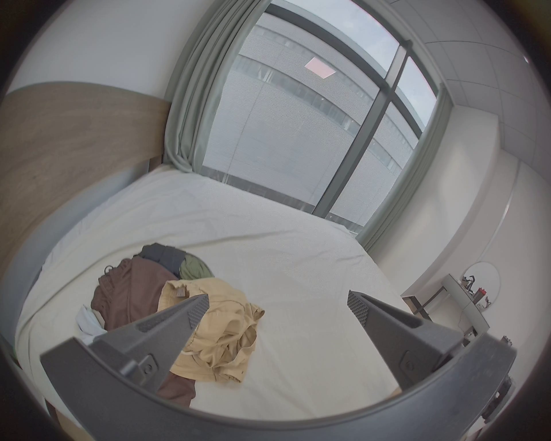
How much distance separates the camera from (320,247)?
0.974m

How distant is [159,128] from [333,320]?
1432 millimetres

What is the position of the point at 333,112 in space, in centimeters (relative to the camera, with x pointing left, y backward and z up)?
(-53.9, -113.5, 100.7)

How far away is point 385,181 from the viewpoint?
1.539 metres

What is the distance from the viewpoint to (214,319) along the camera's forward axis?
236mm

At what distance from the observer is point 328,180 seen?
4.998 feet

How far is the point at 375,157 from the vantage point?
1356mm

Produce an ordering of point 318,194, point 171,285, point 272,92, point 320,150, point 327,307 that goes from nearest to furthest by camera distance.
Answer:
point 171,285
point 327,307
point 272,92
point 320,150
point 318,194

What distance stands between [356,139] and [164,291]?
1.817 m

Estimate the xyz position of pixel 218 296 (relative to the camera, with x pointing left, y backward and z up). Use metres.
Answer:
(0.114, -0.273, -0.155)

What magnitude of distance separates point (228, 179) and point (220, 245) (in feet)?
2.800

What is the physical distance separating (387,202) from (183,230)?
205.6 cm

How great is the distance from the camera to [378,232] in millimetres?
1757

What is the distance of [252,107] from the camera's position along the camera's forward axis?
0.995 meters

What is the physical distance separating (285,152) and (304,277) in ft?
3.501

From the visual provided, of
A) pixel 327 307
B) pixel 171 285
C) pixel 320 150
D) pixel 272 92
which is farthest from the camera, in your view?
pixel 320 150

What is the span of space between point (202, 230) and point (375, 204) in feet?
6.407

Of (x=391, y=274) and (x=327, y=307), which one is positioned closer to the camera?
(x=327, y=307)

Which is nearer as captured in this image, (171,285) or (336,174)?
(171,285)

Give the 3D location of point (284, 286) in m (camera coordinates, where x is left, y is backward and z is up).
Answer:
(-0.038, -0.565, -0.260)

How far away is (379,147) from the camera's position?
1306 millimetres

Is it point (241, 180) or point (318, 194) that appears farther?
point (318, 194)

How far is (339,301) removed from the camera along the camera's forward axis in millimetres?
612
